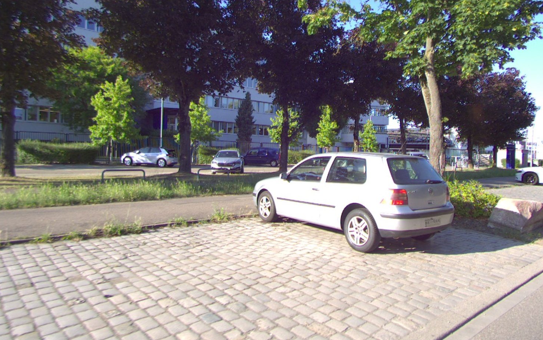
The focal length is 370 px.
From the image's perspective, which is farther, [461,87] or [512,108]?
[512,108]

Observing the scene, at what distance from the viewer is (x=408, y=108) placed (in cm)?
2791

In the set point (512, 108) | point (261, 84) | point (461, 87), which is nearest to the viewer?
point (261, 84)

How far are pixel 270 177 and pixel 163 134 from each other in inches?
1425

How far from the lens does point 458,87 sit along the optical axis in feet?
92.8

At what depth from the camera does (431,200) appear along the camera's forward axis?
214 inches

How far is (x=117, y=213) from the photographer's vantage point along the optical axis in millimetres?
7293

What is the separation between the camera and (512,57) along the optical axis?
27.2 ft

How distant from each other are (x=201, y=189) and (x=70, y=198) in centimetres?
357

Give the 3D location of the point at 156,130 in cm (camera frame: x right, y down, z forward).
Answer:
(-1319, -437, 4220)

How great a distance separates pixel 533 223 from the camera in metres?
7.40

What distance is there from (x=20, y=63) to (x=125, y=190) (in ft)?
23.7

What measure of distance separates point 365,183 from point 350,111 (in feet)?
67.1

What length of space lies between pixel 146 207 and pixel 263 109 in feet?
175

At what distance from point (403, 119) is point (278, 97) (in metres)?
12.7

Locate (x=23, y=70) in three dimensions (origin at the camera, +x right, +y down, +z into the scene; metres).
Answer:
(-9.43, -3.64, 13.99)

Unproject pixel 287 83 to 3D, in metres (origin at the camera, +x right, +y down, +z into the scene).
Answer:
(0.91, -4.70, 20.58)

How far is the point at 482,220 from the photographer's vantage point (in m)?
7.78

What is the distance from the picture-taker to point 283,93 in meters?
20.1

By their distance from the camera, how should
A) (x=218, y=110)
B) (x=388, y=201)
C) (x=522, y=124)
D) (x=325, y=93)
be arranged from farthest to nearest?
(x=218, y=110)
(x=522, y=124)
(x=325, y=93)
(x=388, y=201)

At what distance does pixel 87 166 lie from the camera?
26.2 meters

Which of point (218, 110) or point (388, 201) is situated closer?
point (388, 201)

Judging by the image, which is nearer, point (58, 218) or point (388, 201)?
point (388, 201)
